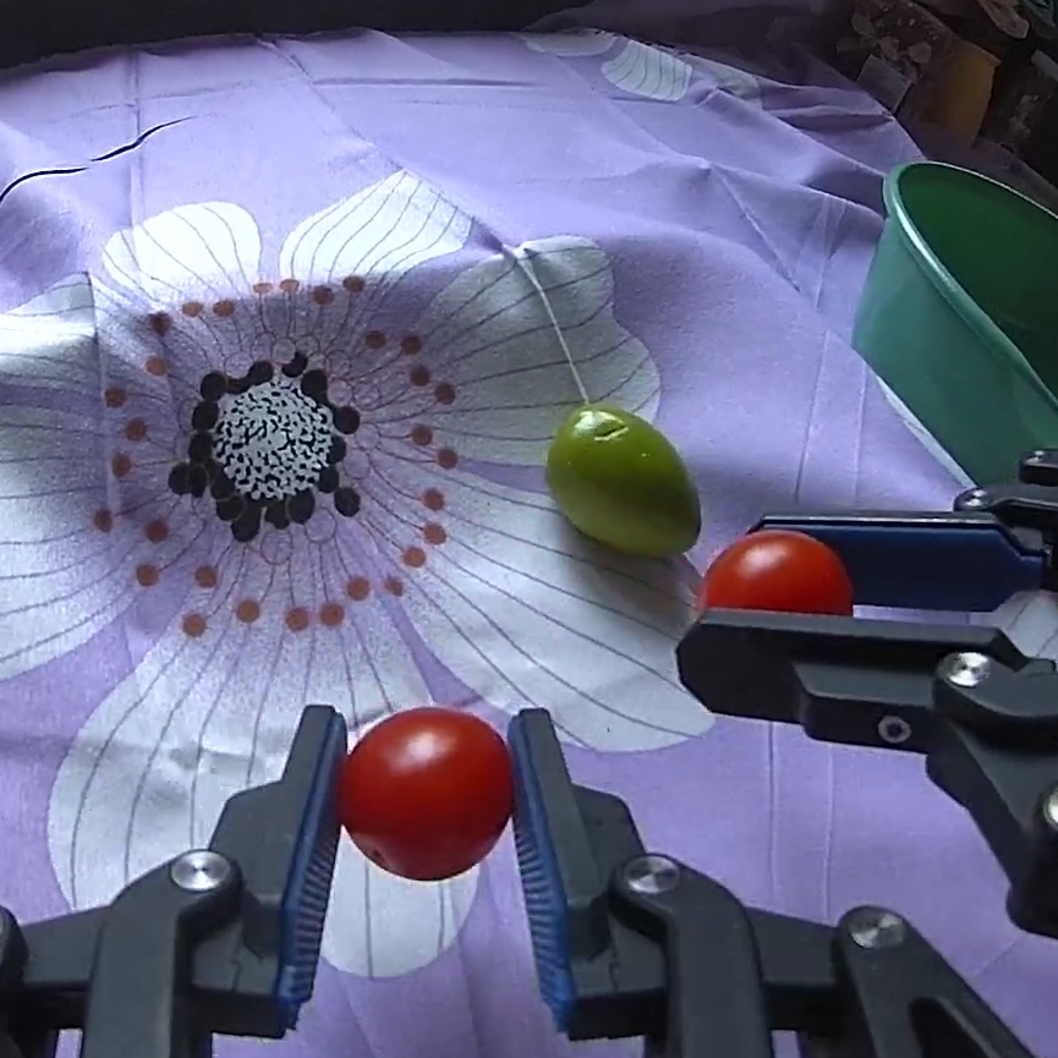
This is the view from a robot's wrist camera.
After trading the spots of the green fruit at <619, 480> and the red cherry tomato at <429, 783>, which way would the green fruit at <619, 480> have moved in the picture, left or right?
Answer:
left
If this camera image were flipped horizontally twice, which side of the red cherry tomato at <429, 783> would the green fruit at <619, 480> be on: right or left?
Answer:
right
